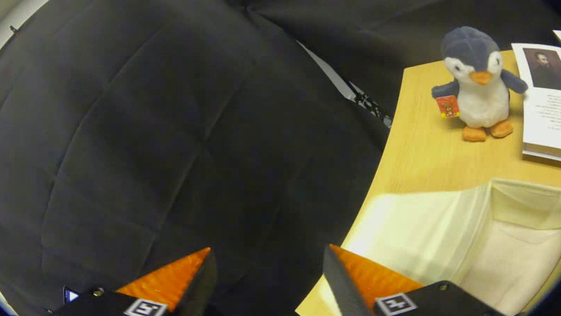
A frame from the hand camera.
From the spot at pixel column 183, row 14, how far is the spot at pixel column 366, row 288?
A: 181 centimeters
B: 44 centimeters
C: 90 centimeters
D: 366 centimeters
C
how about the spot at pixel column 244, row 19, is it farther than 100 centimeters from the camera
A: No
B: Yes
A
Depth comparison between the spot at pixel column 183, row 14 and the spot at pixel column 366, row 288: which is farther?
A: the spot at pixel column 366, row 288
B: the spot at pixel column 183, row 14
B
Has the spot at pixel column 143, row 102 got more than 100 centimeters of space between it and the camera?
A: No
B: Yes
A
